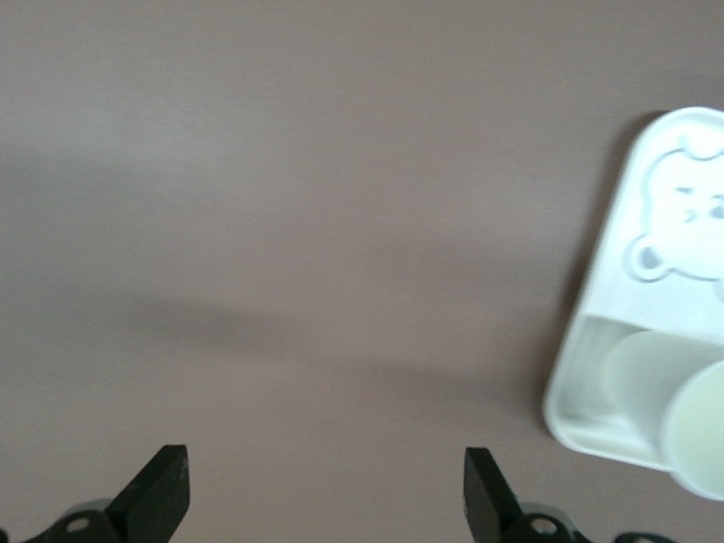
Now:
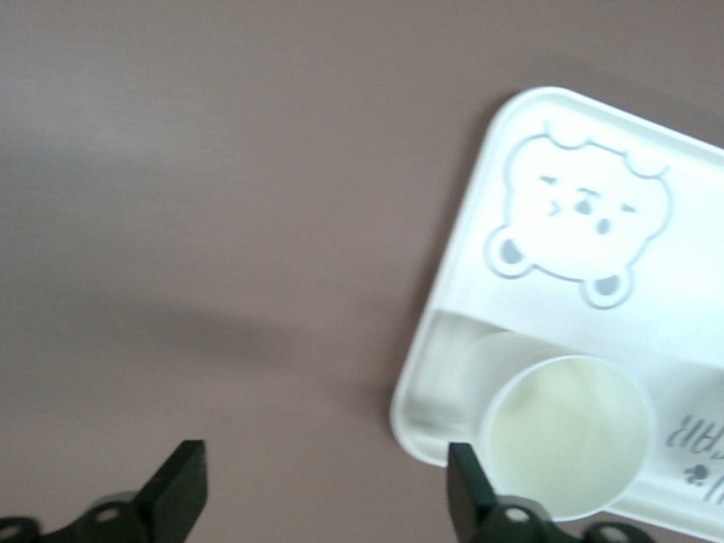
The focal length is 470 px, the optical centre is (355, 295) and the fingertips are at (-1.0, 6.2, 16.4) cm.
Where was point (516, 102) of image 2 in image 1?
[658, 123]
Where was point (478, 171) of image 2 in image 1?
[619, 187]
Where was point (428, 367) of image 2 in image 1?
[577, 364]
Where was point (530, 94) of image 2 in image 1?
[672, 115]
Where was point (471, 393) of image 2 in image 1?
[625, 388]
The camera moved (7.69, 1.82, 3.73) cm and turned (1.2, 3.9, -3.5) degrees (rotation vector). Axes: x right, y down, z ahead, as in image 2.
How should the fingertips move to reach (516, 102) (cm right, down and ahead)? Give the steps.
Same point in image 1: (658, 123)
Lens distortion: small
Corrected for the turn = (658, 123) rotated by (-1.2, -3.9, 3.5) degrees = (622, 158)
Parallax in x = 622 - 516 = 106 px
Pixels from centre = 622 - 355 = 267 px
Depth = (focal length * move right - pixels from centre * move ahead) / parallax = (470 * 7.69 - 267 * 3.73) / 106 = (3614.3 - 995.91) / 106 = 2618.39 / 106 = 24.7 cm
Right of the camera = (x - centre x) * depth / focal length = (516 - 355) * 24.7 / 470 = 8.5 cm
Down from the camera = (y - centre y) * depth / focal length = (102 - 295) * 24.7 / 470 = -10.1 cm
Offset = (right, down, depth) - fingertips = (8.5, -10.1, 24.7) - (-1.0, 6.2, 16.4) = (9.5, -16.3, 8.3) cm
Would the fingertips close on that exact spot? no
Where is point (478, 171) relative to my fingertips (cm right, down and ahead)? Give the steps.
Same point in image 1: (619, 187)
Lens distortion: small
Corrected for the turn = (619, 187) rotated by (-1.2, -3.9, 3.5) degrees = (583, 216)
Parallax in x = 583 - 478 = 105 px
Pixels from centre = 583 - 355 = 228 px
Depth = (focal length * move right - pixels from centre * move ahead) / parallax = (470 * 7.69 - 228 * 3.73) / 105 = (3614.3 - 850.44) / 105 = 2763.86 / 105 = 26.3 cm
Right of the camera = (x - centre x) * depth / focal length = (478 - 355) * 26.3 / 470 = 6.9 cm
Down from the camera = (y - centre y) * depth / focal length = (171 - 295) * 26.3 / 470 = -6.9 cm
Offset = (right, down, depth) - fingertips = (6.9, -6.9, 26.3) - (-1.0, 6.2, 16.4) = (7.9, -13.1, 9.9) cm
Would the fingertips close on that exact spot? no
